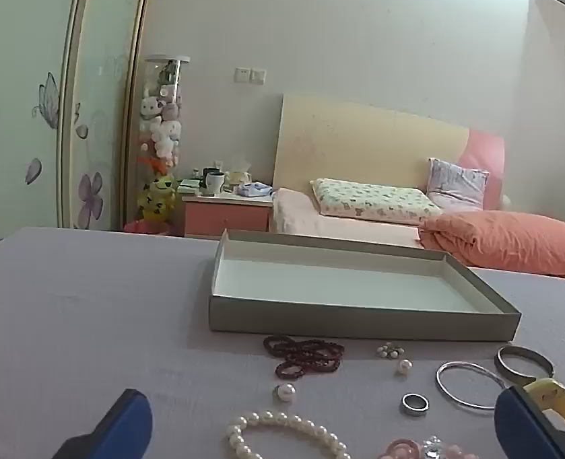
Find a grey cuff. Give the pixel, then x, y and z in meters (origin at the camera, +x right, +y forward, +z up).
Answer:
(523, 359), at (0.252, 0.365, -0.132)

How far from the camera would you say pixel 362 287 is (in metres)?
0.500

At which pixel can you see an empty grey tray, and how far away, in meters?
[355, 320], 0.371 meters

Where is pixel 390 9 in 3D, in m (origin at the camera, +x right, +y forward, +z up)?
(0.625, 2.243, 1.381)

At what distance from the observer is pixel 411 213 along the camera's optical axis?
2038mm

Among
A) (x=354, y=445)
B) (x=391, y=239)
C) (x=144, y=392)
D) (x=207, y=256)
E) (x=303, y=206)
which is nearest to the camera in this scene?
(x=354, y=445)

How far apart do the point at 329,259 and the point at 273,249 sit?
0.078m

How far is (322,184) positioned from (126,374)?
6.607 ft

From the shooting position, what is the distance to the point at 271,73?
90.72 inches

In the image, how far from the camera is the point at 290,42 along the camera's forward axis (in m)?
2.262

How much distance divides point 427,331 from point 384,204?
1.722m

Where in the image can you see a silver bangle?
(469, 385)

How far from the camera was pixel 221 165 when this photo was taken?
2417 mm

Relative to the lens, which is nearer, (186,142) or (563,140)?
(186,142)

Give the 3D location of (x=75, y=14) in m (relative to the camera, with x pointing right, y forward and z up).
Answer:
(-0.816, 1.303, 0.850)

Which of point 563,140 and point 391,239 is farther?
point 563,140

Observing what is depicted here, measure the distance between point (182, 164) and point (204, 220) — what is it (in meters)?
0.460

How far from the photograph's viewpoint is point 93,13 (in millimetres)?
1461

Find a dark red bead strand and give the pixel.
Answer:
(307, 354)

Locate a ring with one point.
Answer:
[412, 402]

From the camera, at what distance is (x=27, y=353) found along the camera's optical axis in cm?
29.0

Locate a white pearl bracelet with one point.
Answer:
(287, 447)

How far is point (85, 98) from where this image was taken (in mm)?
1590
